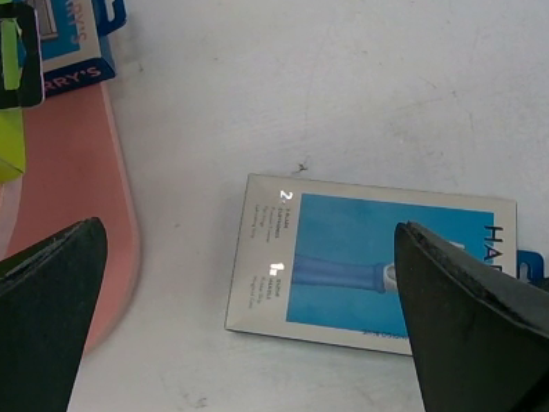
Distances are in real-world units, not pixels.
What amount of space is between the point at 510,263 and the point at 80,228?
1.013 ft

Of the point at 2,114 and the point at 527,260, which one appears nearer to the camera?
the point at 2,114

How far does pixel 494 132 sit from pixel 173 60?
10.76 inches

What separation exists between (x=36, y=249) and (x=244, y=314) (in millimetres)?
266

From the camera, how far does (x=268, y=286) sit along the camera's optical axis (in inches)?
14.82

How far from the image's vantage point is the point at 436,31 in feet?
1.477

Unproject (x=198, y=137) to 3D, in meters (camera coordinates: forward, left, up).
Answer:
(0.446, 0.063, 0.057)

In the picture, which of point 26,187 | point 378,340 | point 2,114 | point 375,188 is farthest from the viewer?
point 26,187

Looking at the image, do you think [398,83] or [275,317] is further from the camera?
[398,83]

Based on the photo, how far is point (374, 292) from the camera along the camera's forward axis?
0.368 meters

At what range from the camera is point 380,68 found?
446 millimetres

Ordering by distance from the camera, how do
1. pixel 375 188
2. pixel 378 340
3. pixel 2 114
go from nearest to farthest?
pixel 2 114
pixel 378 340
pixel 375 188

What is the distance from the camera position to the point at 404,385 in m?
0.383

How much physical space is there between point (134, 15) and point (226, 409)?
0.342 metres

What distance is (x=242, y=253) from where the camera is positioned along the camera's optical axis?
1.266 feet

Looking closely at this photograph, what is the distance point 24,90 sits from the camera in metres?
0.223

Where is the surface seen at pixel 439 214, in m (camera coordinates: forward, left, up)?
(0.376, -0.113, -0.006)

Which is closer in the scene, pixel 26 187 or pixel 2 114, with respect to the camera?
pixel 2 114

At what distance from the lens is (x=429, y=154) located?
42.3 centimetres

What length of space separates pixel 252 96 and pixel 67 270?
348 mm

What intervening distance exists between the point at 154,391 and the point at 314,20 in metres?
0.326

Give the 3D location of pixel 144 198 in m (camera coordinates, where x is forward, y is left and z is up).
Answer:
(0.437, 0.104, 0.006)

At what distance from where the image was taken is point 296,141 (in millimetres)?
437
